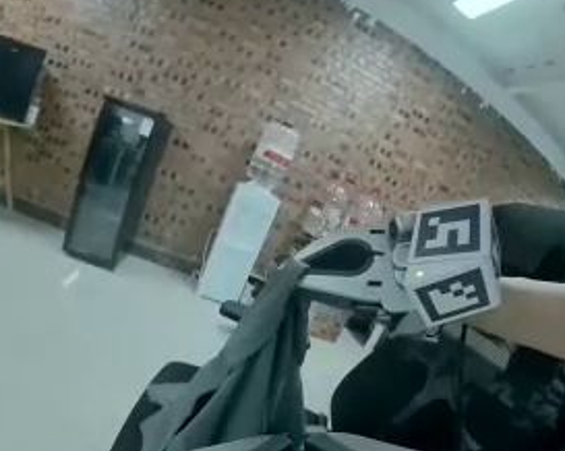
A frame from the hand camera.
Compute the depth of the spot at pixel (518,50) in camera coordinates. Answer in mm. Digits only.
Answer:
2143
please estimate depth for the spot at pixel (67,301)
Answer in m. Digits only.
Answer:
1.398
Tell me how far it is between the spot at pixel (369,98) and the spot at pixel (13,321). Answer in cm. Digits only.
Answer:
262.0
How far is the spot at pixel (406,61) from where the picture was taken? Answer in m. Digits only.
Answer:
2.322
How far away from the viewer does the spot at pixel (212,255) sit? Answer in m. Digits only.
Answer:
2.110
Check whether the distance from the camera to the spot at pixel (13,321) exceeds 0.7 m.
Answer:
Yep.
